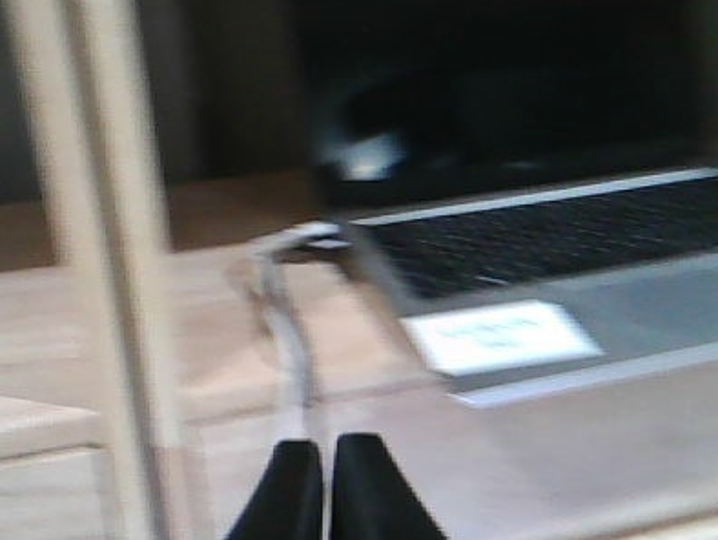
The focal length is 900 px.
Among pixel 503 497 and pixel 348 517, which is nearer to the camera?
pixel 348 517

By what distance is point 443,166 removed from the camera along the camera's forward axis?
0.633 metres

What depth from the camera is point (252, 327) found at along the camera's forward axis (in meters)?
0.497

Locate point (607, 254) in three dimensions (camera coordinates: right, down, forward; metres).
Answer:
(0.148, -0.009, 0.543)

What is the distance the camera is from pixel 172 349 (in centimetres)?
43.1

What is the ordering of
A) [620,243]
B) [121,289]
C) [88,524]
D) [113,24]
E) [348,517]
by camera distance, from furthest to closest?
[620,243] → [88,524] → [121,289] → [113,24] → [348,517]

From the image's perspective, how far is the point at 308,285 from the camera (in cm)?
54.2

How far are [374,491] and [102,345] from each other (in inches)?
13.19

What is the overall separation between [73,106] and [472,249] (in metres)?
0.269

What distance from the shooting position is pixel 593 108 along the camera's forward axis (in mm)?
665

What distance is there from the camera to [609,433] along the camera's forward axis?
1.753ft

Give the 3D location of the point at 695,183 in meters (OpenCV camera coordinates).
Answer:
(0.234, -0.060, 0.639)

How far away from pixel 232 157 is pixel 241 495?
37.3cm

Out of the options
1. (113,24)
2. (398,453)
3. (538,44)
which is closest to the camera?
(113,24)

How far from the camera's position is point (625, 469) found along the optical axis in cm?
55.2

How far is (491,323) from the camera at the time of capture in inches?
18.65

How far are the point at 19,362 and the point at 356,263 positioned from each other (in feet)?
0.676

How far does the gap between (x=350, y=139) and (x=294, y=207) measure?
0.073 metres

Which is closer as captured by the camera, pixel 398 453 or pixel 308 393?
pixel 308 393

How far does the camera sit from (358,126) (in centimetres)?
62.0

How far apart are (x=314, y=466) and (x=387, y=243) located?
1.506 feet

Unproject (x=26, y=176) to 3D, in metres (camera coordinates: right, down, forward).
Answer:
(-0.275, -0.078, 0.738)

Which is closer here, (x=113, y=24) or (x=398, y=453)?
(x=113, y=24)
